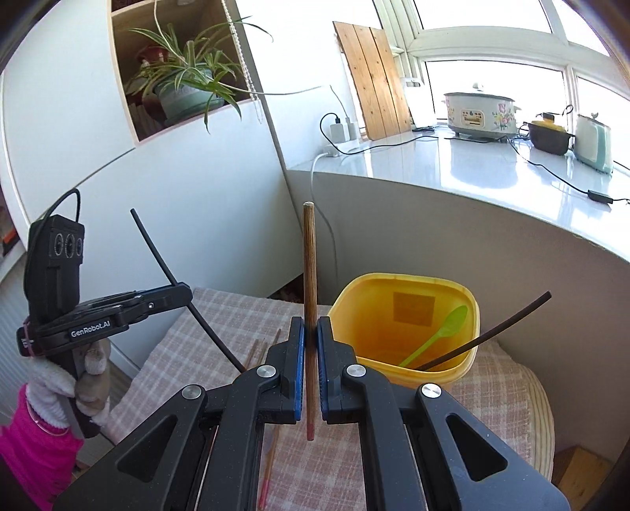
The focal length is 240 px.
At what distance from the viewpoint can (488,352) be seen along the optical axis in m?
0.265

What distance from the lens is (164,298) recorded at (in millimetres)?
166

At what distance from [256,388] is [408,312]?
0.778ft

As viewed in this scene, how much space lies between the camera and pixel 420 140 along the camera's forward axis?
593 mm

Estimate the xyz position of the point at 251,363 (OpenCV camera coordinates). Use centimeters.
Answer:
(-9.6, 16.5, 35.8)

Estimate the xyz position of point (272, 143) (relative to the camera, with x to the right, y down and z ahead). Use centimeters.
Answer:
(-9.5, -28.8, 54.0)

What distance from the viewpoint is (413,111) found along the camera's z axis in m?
0.768

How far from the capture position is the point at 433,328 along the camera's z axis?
256 mm

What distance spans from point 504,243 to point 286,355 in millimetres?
309

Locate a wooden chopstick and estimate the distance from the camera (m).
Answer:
(309, 295), 0.114 m

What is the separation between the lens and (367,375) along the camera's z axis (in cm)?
7.5

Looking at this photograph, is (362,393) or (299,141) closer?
(362,393)

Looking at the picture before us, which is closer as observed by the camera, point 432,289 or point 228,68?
point 432,289

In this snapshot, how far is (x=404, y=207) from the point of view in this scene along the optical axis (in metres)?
0.360

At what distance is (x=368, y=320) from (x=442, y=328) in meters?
0.092

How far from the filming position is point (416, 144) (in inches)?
21.95

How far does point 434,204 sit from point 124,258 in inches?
23.44

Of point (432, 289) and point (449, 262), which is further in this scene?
point (449, 262)
